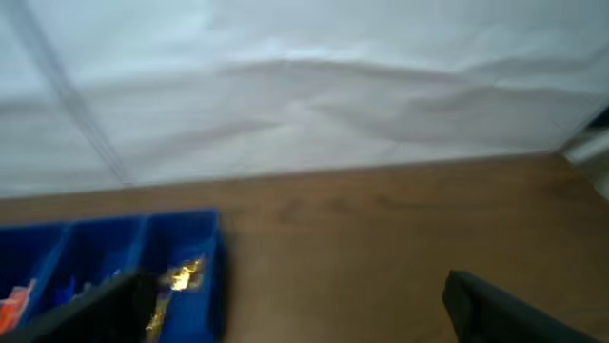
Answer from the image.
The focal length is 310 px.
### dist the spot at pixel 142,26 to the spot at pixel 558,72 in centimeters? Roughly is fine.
Straight line: 57 centimetres.

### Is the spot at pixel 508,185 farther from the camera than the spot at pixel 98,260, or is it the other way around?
I'd go with the spot at pixel 508,185.

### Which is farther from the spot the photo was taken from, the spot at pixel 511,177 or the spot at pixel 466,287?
Probably the spot at pixel 511,177.

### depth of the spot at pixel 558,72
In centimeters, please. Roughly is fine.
Approximately 46 centimetres.

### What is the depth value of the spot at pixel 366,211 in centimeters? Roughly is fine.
51 centimetres from the camera.

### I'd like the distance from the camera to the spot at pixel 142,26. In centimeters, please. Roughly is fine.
Close to 35 centimetres.

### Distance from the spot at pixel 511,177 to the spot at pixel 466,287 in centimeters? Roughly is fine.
Estimated: 57 centimetres.

